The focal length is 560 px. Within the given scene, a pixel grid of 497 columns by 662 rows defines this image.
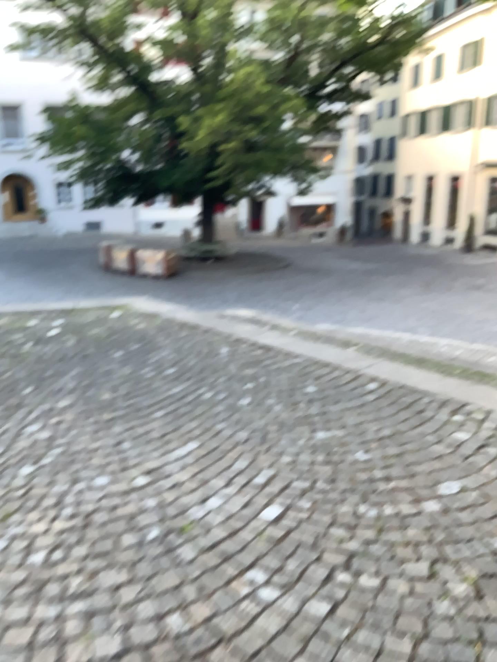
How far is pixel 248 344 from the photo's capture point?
4562 mm

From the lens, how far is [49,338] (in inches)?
186

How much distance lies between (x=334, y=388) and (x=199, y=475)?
52.1 inches

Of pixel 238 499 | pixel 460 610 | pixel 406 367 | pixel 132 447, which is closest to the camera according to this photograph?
pixel 460 610

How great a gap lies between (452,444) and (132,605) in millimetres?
1752

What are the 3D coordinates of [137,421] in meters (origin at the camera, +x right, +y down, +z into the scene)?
(-0.63, 0.56, 3.18)

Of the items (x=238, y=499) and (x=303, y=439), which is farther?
(x=303, y=439)

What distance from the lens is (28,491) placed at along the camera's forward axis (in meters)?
2.49

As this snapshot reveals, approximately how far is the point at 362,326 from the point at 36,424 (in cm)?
263

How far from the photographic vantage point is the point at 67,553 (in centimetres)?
202

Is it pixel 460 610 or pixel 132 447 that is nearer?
pixel 460 610

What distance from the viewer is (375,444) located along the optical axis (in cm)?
281

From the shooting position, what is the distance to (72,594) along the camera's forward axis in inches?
70.9

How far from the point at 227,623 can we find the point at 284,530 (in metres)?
0.52

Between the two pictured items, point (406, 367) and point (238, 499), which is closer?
point (238, 499)

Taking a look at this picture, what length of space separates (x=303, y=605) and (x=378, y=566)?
329 millimetres

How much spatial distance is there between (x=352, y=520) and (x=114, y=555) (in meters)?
0.90

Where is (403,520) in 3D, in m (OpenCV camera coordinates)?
(0.60, 0.76, 2.16)

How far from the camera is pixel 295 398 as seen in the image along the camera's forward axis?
136 inches

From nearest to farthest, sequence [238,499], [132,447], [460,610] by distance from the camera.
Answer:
[460,610] → [238,499] → [132,447]

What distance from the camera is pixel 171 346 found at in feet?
14.8

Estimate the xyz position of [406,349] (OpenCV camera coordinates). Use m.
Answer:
(1.20, 0.19, 4.24)

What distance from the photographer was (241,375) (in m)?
3.88
